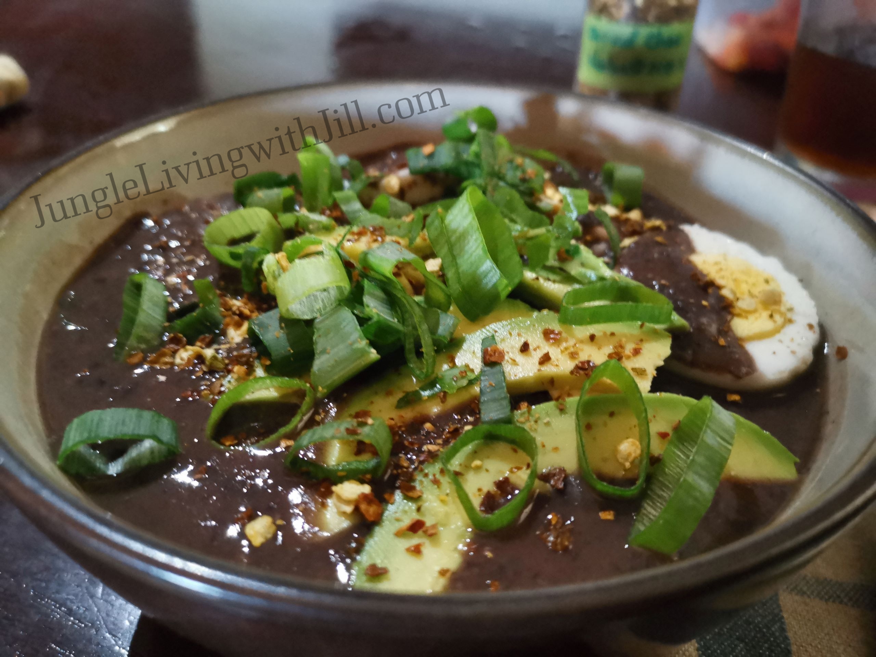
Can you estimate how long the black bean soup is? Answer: 5.8 in end to end.
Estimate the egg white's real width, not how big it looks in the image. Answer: Probably around 1.4 in.
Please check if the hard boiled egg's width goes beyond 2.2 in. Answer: no
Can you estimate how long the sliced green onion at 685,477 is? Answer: I make the sliced green onion at 685,477 about 1.1 in.
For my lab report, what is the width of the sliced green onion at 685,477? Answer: Probably around 0.4 in.
